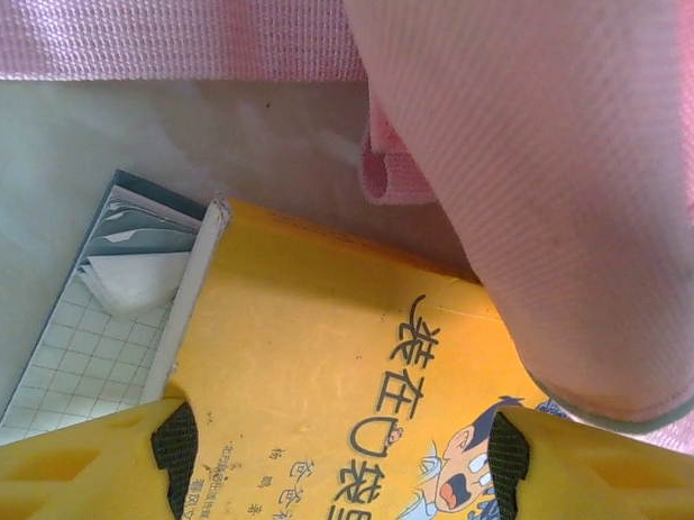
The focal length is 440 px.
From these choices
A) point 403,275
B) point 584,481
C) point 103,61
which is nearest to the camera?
point 584,481

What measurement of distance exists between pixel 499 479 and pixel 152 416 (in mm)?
70

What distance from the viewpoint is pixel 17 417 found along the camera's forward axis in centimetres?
10.4

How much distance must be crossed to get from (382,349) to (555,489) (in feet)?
0.16

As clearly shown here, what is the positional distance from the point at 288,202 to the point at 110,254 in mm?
44

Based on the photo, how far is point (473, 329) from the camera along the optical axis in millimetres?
122

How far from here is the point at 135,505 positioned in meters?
0.07

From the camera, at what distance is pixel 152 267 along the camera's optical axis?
0.346ft

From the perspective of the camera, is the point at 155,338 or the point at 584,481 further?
the point at 155,338

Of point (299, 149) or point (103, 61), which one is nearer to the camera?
point (103, 61)

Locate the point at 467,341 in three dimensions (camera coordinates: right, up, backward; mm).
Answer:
(33, -23, -122)

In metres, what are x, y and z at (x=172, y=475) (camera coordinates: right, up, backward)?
(-0.034, -0.041, -0.083)

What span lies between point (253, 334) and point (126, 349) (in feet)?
0.13

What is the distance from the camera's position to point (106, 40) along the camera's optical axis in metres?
0.08

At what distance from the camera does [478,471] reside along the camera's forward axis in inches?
5.77

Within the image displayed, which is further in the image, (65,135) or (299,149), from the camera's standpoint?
(299,149)

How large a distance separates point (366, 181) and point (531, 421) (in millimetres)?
59

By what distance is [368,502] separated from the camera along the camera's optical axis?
126 millimetres

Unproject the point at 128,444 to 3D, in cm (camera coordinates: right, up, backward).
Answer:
(-3.5, -3.0, -7.0)

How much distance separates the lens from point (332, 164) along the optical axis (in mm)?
116

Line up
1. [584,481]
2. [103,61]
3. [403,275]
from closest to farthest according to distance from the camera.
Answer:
[584,481], [103,61], [403,275]

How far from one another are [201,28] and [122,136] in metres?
0.03

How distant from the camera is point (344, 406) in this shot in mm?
110
